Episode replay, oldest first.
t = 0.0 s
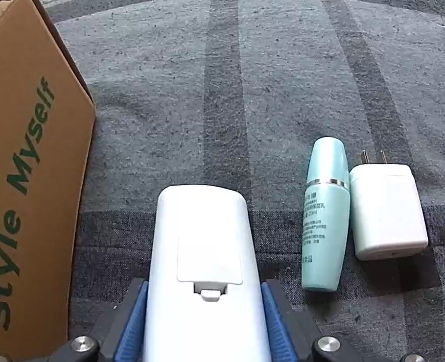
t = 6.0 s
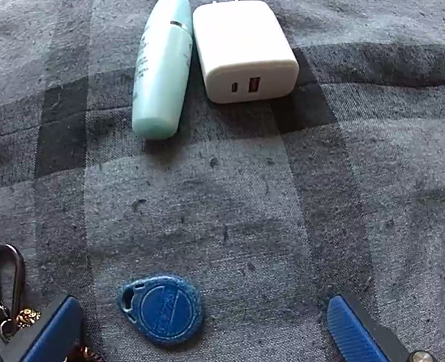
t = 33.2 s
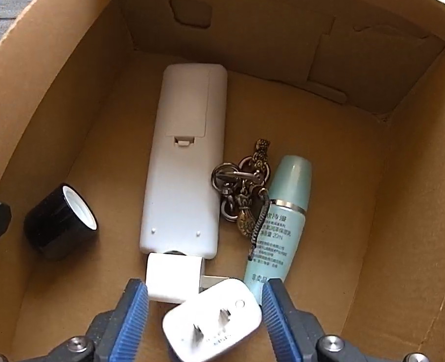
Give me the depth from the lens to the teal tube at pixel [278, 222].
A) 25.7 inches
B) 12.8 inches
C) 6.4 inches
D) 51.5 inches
C)
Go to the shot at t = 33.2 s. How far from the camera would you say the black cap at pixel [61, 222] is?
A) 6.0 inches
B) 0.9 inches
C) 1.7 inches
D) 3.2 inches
A)
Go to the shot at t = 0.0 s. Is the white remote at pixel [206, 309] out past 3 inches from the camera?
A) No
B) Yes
B)
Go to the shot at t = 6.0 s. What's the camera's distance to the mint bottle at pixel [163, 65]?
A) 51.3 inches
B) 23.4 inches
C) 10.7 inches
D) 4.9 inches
D)
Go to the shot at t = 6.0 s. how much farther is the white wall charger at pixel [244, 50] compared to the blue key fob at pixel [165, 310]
0.9 inches
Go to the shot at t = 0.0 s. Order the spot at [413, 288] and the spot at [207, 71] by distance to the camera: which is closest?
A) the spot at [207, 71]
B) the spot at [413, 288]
B)
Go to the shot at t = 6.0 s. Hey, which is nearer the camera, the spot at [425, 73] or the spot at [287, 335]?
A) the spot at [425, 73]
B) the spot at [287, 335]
B)
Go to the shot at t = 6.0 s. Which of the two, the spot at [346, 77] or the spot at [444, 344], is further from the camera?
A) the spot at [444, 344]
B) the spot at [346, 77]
B)
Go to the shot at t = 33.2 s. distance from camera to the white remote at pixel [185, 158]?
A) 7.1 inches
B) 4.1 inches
A)
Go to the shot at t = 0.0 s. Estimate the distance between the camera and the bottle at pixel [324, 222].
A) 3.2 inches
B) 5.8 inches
B)
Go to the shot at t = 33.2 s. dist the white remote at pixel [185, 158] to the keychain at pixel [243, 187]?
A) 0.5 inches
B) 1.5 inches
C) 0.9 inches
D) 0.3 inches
B)
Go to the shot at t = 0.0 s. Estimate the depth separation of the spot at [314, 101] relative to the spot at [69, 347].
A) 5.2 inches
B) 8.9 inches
A)
